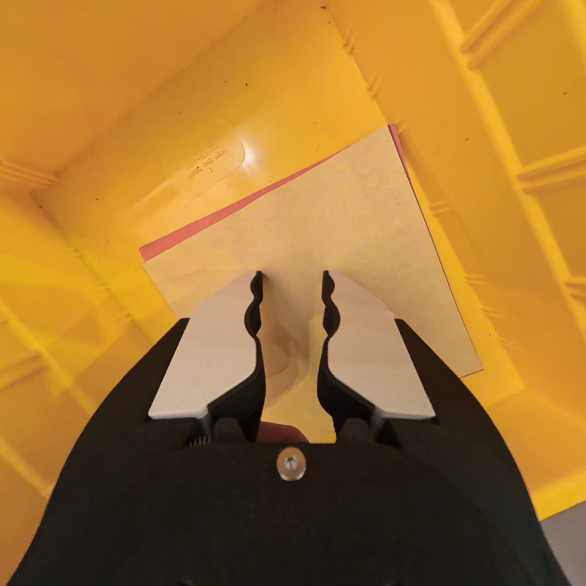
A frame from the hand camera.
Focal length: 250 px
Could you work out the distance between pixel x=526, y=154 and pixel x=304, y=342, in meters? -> 0.128
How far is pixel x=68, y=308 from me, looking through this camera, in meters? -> 0.122
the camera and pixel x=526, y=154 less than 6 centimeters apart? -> No.
